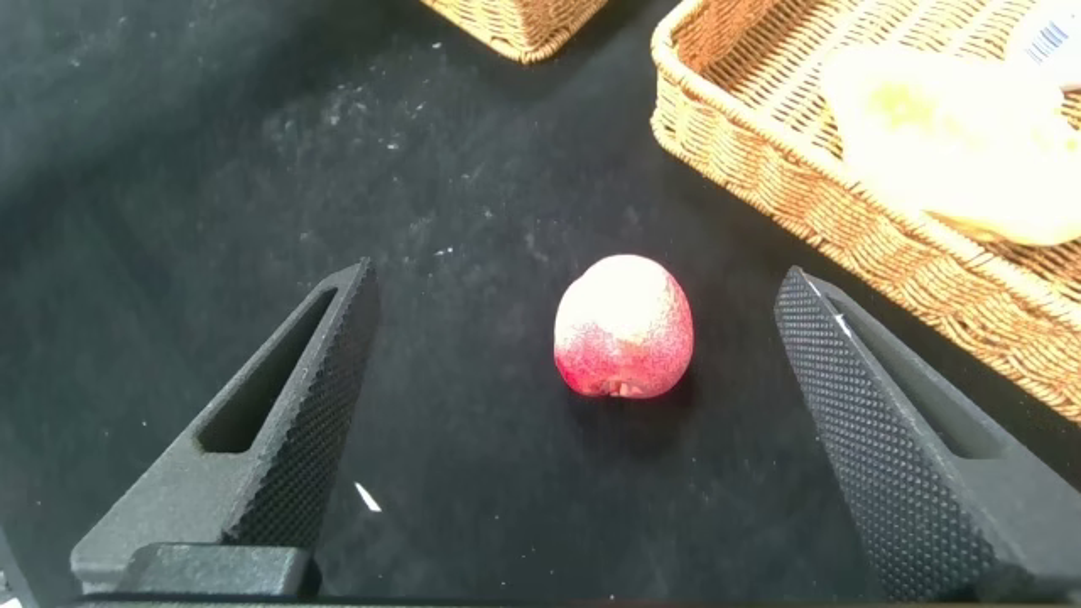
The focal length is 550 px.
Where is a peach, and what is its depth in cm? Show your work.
Location: (625, 328)
Edge pixels: (624, 254), (624, 397)
Size in the image = 397 - 254 = 143 px
Real size ~ 6.9 cm
Depth = focal length * real size / size in the image = 550 * 6.9 / 143 = 26.5 cm
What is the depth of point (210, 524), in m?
0.068
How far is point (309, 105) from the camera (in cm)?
41.5
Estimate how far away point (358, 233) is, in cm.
36.5
